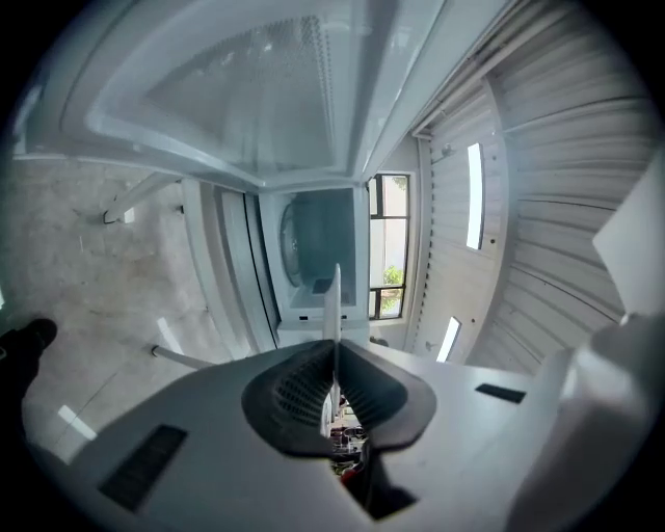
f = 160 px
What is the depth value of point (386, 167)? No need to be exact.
It's roughly 2.6 m from the lens.

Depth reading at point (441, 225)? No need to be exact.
Point (441, 225) sits about 2.5 m away.

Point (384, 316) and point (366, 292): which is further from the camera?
That would be point (384, 316).

